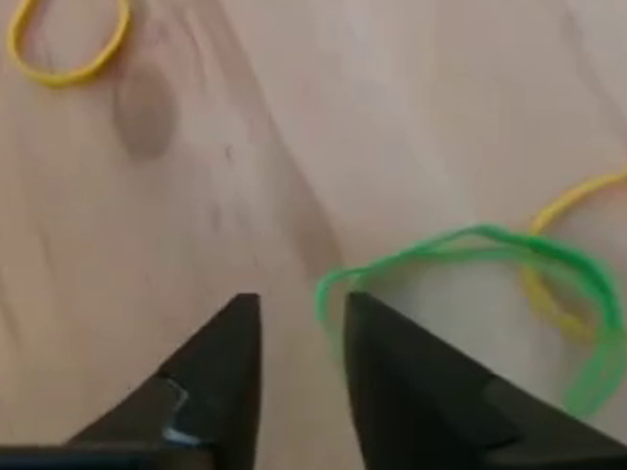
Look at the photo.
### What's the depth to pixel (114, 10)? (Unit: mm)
163 millimeters.

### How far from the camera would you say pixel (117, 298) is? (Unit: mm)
149 millimeters.

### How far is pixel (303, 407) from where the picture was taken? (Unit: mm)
147 millimeters.

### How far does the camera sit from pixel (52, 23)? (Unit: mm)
161 millimeters.

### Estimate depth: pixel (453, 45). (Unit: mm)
166 millimeters.

